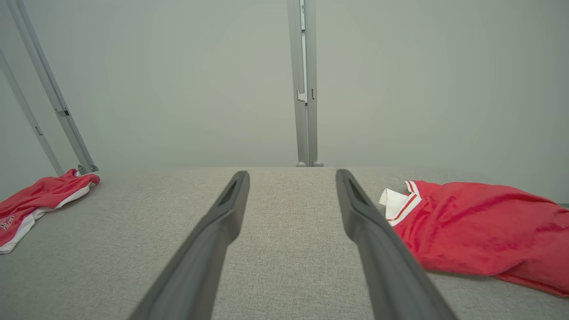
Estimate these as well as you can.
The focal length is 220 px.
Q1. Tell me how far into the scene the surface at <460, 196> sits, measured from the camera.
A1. 12 in

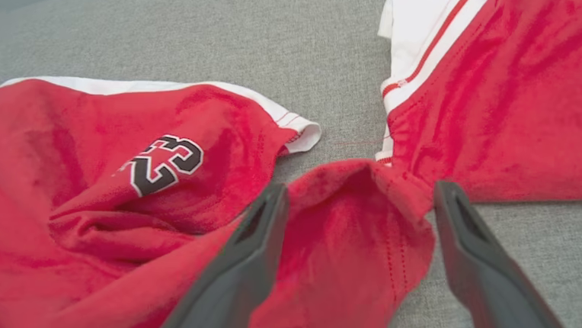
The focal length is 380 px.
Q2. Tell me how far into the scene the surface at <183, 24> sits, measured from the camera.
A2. 12 in

